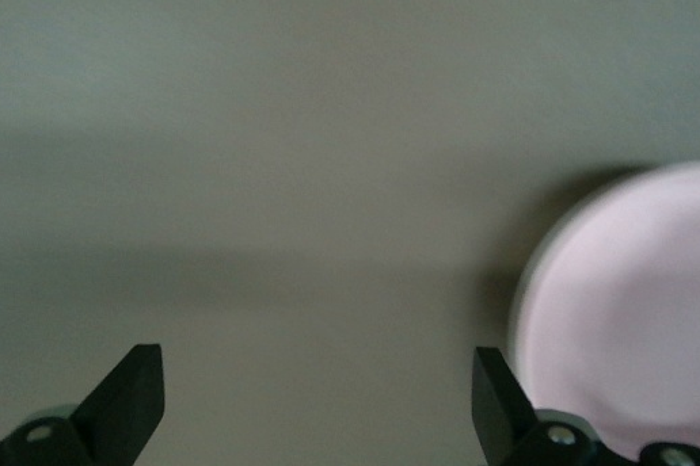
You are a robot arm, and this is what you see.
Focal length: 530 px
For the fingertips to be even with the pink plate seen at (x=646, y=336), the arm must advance 137 millimeters.
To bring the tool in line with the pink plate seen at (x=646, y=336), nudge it right.
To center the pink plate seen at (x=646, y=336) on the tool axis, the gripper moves 183 millimeters right and 42 millimeters down.
